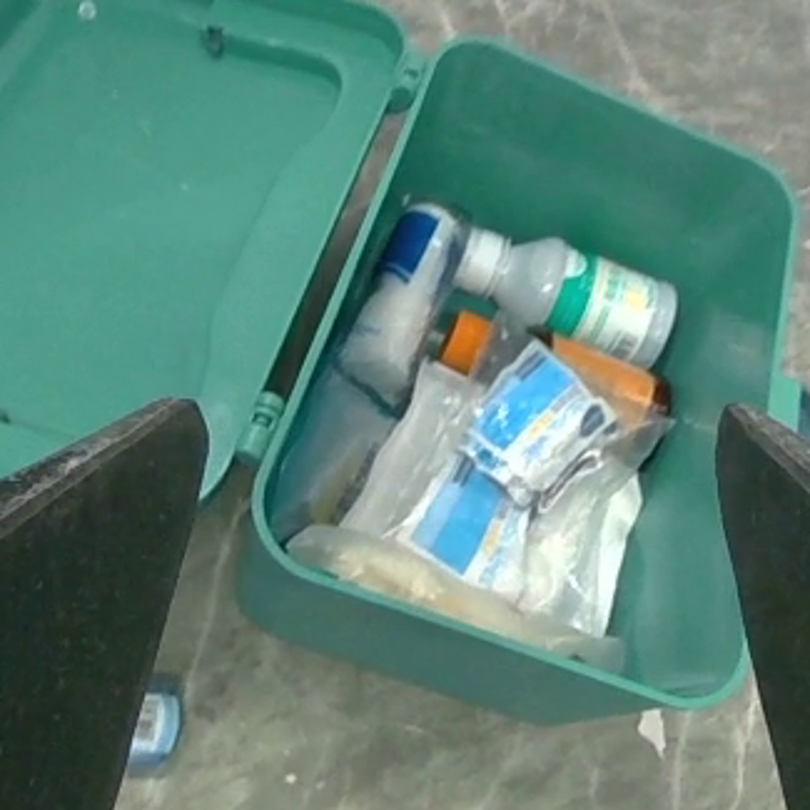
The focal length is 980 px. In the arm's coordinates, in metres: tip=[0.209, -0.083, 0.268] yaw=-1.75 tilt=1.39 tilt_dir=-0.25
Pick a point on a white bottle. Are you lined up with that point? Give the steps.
White bottle: pixel (594, 300)
Where the gripper would land if lowered straight down: (271, 673)
Offset right in the picture ≈ 0.116 m
Offset up in the picture ≈ 0.157 m
Picture right, in the arm's axes = (cos(yaw), sin(yaw)) = (cos(-1.75), sin(-1.75)) = (-0.178, -0.984)
Picture up, in the arm's axes = (-sin(yaw), cos(yaw)) = (0.984, -0.178)
Move = offset right × picture right + offset up × picture up = 0.116 × (-0.178, -0.984) + 0.157 × (0.984, -0.178) = (0.134, -0.142) m
New position = tip + move = (0.209, -0.083) + (0.134, -0.142) = (0.343, -0.225) m
Distance to move = √(0.134² + (-0.142)²) = 0.195 m
Lined up (within 0.02 m)? 0.195 ≥ 0.02, so no
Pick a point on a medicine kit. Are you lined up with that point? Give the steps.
Medicine kit: pixel (76, 225)
Where the gripper would land if lowered straight down: (271, 673)
Offset right in the picture ≈ -0.094 m
Offset up in the picture ≈ 0.129 m
Picture right, in the arm's axes = (cos(yaw), sin(yaw)) = (cos(-1.75), sin(-1.75)) = (-0.178, -0.984)
Picture up, in the arm's axes = (-sin(yaw), cos(yaw)) = (0.984, -0.178)
Move = offset right × picture right + offset up × picture up = -0.094 × (-0.178, -0.984) + 0.129 × (0.984, -0.178) = (0.144, 0.070) m
New position = tip + move = (0.209, -0.083) + (0.144, 0.070) = (0.353, -0.013) m
Distance to move = √(0.144² + 0.070²) = 0.160 m
Lined up (within 0.02 m)? 0.160 ≥ 0.02, so no
